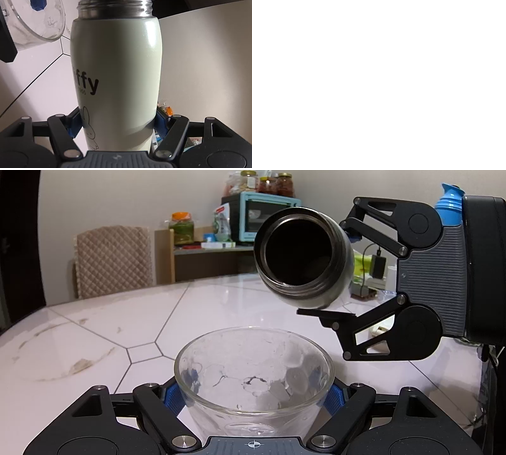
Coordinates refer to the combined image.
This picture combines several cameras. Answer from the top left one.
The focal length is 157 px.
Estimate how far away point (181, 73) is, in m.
1.325
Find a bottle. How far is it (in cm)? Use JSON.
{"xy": [117, 64], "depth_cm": 7.7}
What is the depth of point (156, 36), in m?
0.082
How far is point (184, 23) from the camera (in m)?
1.362
